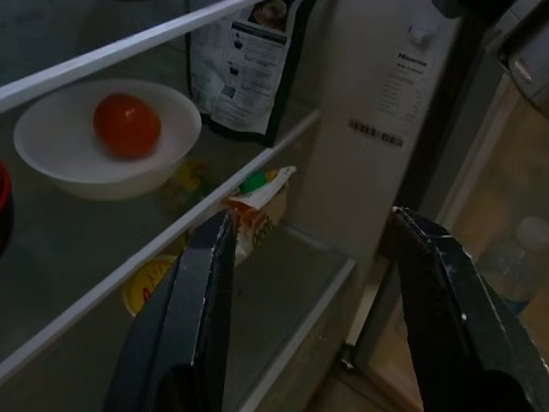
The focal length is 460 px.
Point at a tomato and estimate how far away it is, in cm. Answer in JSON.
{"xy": [126, 125], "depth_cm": 42.9}
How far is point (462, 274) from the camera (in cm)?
8.0
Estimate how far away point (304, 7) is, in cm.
42.2
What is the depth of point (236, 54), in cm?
46.7
